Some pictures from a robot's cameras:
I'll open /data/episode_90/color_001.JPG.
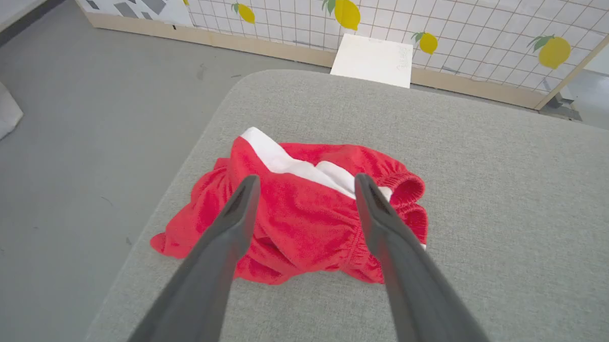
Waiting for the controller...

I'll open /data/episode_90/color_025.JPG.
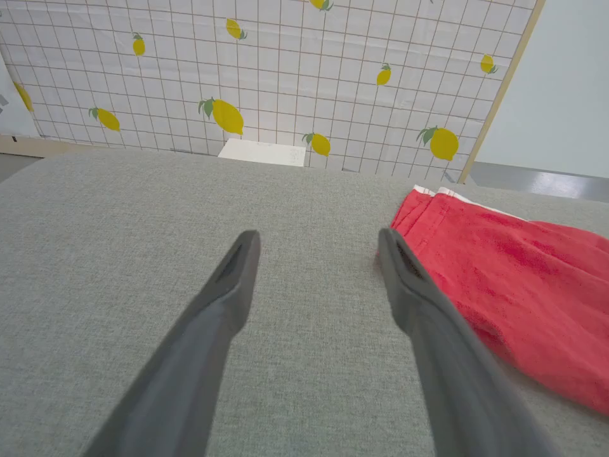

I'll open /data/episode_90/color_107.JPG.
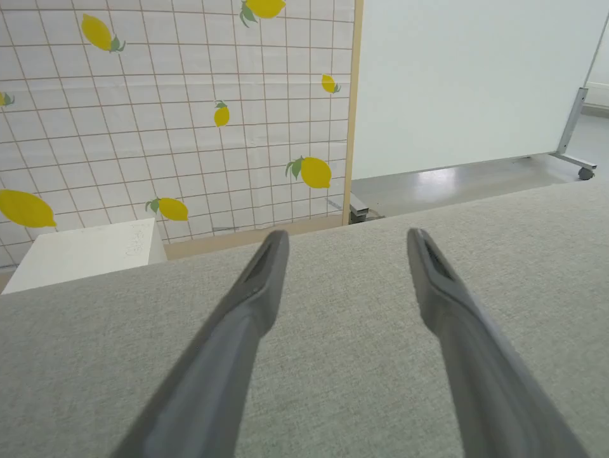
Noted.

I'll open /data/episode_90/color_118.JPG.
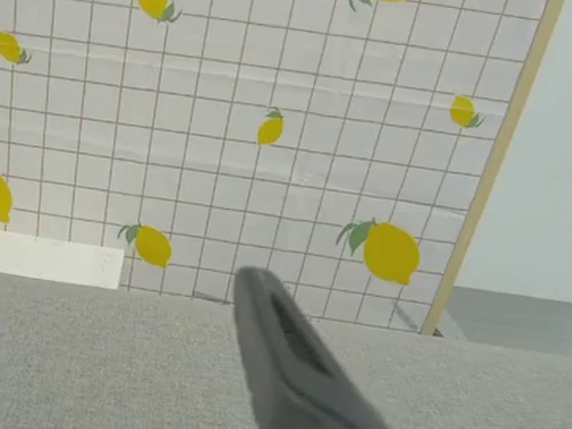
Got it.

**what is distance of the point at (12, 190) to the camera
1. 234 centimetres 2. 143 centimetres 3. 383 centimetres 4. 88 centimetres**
4

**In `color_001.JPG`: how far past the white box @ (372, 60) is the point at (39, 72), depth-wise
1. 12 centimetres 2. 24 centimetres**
2

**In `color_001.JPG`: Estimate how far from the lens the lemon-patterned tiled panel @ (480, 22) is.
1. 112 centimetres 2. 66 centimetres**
2

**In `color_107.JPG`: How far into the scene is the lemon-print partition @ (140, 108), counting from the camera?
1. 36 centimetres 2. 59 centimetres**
2

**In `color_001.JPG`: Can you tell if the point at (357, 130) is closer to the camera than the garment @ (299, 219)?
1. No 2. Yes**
1

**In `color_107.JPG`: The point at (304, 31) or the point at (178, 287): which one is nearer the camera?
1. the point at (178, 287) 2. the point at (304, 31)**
1

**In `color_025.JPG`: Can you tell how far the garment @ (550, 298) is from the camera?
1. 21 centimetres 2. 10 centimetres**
1

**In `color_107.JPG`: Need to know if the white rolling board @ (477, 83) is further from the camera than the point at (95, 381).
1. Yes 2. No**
1

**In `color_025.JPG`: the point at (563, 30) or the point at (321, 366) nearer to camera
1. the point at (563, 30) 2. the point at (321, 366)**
2

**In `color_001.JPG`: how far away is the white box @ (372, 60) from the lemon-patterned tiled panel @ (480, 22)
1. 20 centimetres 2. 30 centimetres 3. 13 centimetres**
2

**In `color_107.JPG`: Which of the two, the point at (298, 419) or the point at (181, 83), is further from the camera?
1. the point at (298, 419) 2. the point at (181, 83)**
2

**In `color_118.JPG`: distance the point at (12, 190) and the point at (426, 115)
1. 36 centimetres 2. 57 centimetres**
2

